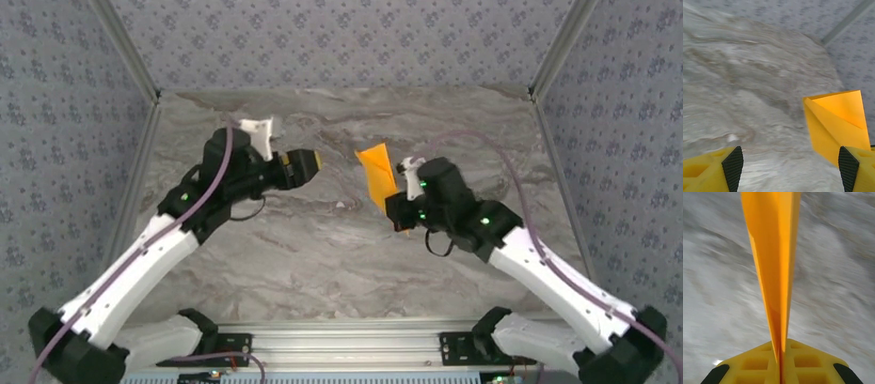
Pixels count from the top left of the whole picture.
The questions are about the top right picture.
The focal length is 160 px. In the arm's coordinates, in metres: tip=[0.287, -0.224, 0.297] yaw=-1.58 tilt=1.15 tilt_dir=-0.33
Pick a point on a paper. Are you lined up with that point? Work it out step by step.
Paper: at (836, 120)
Spot straight below the gripper: (702, 186)
Gap right in the image ≈ 0.113 m
Gap up in the image ≈ 0.073 m
Image right, in the arm's axes = (cos(yaw), sin(yaw)) = (cos(-1.58), sin(-1.58)) = (-0.009, -1.000)
Image up, in the arm's axes = (-sin(yaw), cos(yaw)) = (1.000, -0.009)
Move = gap right · image right + gap up · image up = 0.113 · (-0.009, -1.000) + 0.073 · (1.000, -0.009) = (0.072, -0.114) m
Goal = tip + move = (0.287, -0.224) + (0.072, -0.114) = (0.359, -0.338) m
Length of the move = √(0.072² + (-0.114)²) = 0.135 m
Lined up (within 0.02 m)? 0.135 ≥ 0.02, so no
